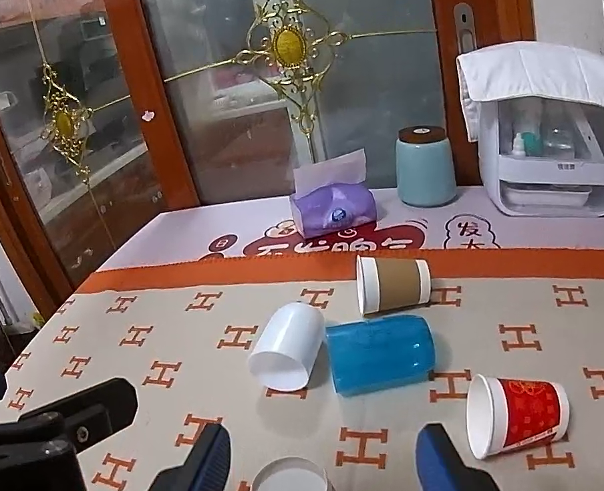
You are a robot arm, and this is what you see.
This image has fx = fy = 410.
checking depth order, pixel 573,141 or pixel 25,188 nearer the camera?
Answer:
pixel 573,141
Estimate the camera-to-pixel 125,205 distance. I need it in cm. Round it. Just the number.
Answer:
120
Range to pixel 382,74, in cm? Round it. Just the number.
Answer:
77
